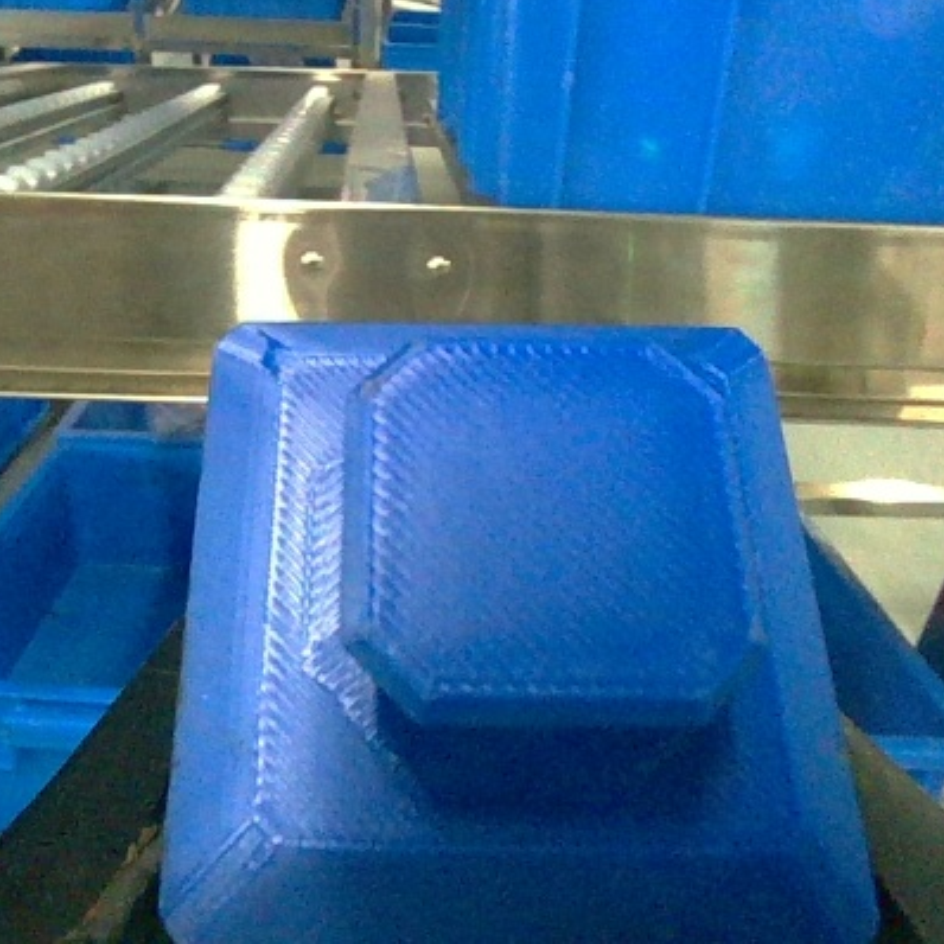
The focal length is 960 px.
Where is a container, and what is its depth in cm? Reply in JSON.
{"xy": [508, 693], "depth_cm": 5.7}
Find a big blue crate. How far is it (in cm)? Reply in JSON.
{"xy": [34, 634], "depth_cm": 99.1}
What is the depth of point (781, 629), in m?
0.062
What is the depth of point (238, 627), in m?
0.063
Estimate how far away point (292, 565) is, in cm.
6.3
